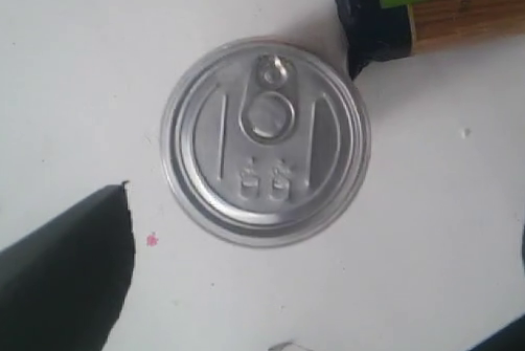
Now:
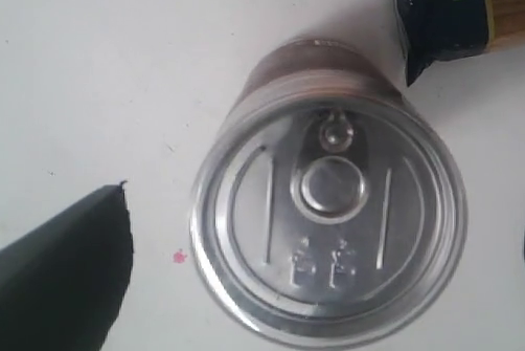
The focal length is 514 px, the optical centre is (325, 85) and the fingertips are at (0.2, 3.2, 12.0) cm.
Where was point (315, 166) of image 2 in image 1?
[257, 100]
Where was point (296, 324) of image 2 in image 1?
[243, 229]
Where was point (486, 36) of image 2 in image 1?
[410, 38]
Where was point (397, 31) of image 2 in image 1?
[340, 38]
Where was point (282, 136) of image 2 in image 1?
[233, 77]
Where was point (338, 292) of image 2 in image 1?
[275, 203]
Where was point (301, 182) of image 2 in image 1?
[247, 113]
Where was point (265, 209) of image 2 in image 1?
[219, 134]
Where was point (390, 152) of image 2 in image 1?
[314, 90]
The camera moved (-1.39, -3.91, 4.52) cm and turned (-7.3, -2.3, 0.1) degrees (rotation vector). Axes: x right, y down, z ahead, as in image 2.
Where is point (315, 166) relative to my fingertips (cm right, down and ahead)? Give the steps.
Match in image 1: (257, 100)
Lens distortion: small
Corrected for the turn = (257, 100) rotated by (7.3, 2.3, -0.1) degrees = (278, 35)
Shift in y = 35 − 166 = -131 px
Pixels from centre = 35 − 85 = -50 px
Depth = (focal length × move down − pixels from centre × move ahead) ÷ shift = (514 × (-3.91) − (-50) × 4.52) ÷ (-131) = (-2009.74 − (-226)) ÷ (-131) = -1783.74 ÷ (-131) = 13.6 cm
Right of the camera = (x − centre x) × depth ÷ focal length = (315 − 325) × 13.6 ÷ 514 = -0.3 cm
Down from the camera = (y − centre y) × depth ÷ focal length = (166 − 85) × 13.6 ÷ 514 = 2.1 cm
From the fingertips = (right, down, depth) − fingertips = (-0.3, 2.1, 13.6) − (0.2, 3.2, 12.0) = (-0.5, -1.1, 1.6) cm
Between the fingers? no
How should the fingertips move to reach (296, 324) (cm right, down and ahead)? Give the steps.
Match in image 1: (243, 229)
Lens distortion: small
Corrected for the turn = (243, 229) rotated by (7.3, 2.3, -0.1) degrees = (266, 160)
Shift in y = 160 − 324 = -164 px
Pixels from centre = 160 − 85 = 75 px
Depth = (focal length × move down − pixels from centre × move ahead) ÷ shift = (514 × (-3.91) − 75 × 4.52) ÷ (-164) = (-2009.74 − 339) ÷ (-164) = -2348.74 ÷ (-164) = 14.3 cm
Right of the camera = (x − centre x) × depth ÷ focal length = (296 − 325) × 14.3 ÷ 514 = -0.8 cm
Down from the camera = (y − centre y) × depth ÷ focal length = (324 − 85) × 14.3 ÷ 514 = 6.6 cm
From the fingertips = (right, down, depth) − fingertips = (-0.8, 6.6, 14.3) − (0.2, 3.2, 12.0) = (-1.0, 3.4, 2.3) cm
Between the fingers? no
